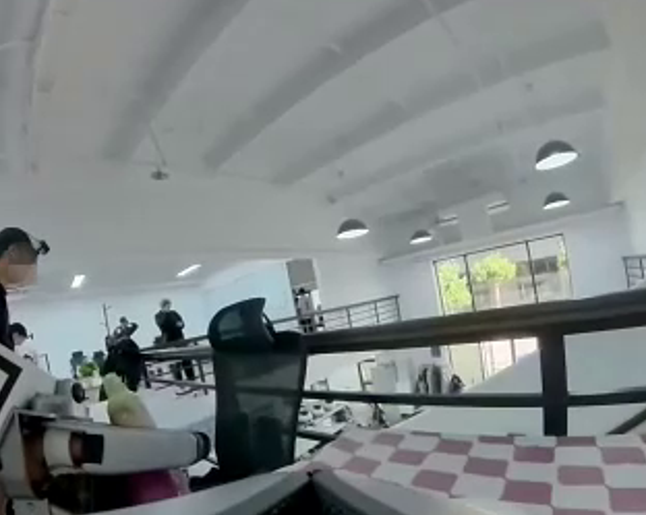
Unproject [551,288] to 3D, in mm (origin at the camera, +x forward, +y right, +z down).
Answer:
(5278, 4378, 422)

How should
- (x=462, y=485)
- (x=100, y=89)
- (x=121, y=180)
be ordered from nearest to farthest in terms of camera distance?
(x=462, y=485) < (x=100, y=89) < (x=121, y=180)

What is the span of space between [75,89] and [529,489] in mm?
4110

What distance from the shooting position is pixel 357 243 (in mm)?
6373

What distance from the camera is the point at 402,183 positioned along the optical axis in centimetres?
604.8

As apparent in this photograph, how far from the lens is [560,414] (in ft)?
1.919

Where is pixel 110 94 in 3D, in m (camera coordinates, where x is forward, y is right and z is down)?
(2.839, -2.161, -1.809)

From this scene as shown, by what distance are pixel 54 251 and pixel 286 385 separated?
4.614 meters

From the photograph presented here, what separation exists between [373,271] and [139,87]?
16.426 feet

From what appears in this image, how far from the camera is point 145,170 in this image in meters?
4.271

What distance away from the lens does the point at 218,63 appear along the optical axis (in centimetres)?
305.1

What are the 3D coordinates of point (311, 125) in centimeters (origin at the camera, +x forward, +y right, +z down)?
(445.6, -15.4, -189.4)

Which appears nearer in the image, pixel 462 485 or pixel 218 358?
pixel 462 485

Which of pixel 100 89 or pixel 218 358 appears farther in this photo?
pixel 100 89

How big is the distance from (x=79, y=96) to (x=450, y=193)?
6063mm

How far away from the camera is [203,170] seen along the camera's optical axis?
484.0 centimetres

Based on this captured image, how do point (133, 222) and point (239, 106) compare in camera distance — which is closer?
point (239, 106)

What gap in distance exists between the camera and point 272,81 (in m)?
3.561

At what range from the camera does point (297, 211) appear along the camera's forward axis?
18.916 feet

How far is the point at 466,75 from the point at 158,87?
11.928 ft

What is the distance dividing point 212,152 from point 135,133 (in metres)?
1.195

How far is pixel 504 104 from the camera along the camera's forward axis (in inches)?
160.35

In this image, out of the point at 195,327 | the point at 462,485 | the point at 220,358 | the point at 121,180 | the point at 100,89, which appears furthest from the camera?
the point at 195,327
